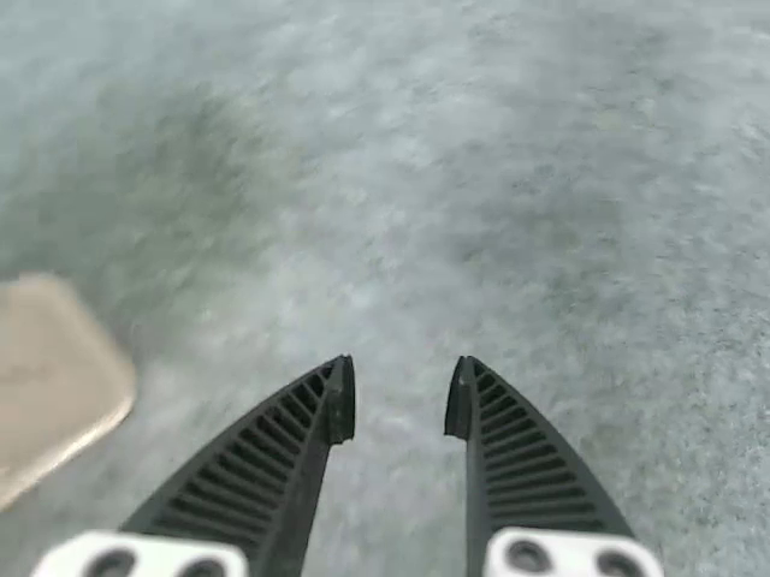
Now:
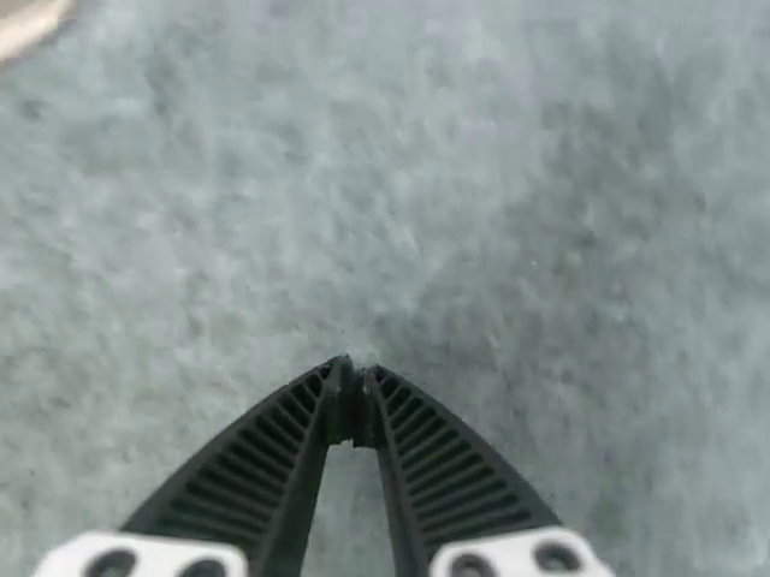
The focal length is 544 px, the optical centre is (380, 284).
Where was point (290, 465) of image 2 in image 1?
on the gripper
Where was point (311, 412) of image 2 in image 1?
on the gripper
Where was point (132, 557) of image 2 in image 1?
on the gripper
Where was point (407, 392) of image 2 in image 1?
on the gripper
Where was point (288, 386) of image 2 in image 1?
on the gripper
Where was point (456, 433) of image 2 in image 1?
on the gripper
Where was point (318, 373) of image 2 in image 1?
on the gripper
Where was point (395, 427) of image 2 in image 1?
on the gripper
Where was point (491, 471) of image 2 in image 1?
on the gripper
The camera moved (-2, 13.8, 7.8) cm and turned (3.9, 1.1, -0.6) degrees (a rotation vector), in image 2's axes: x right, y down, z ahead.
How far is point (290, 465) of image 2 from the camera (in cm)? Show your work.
Match in image 1: it moves with the camera, so can't triangulate
Depth ≈ 9.7 cm
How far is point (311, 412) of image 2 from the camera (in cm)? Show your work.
Match in image 1: it moves with the camera, so can't triangulate
Depth ≈ 11.6 cm
